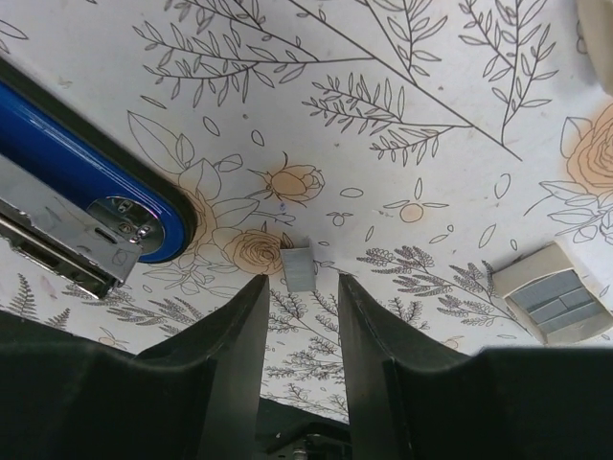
distant one of pixel (x=79, y=177), pixel (x=345, y=218) - Pixel (x=345, y=218).
depth difference (the staples at (x=298, y=268) farther than pixel (x=450, y=17)) - 6.0 centimetres.
dist pixel (x=450, y=17) to the staples at (x=298, y=268) - 10.4 centimetres.
pixel (x=347, y=294) depth value - 11.8 centimetres.
pixel (x=43, y=286) depth value - 17.8 centimetres.
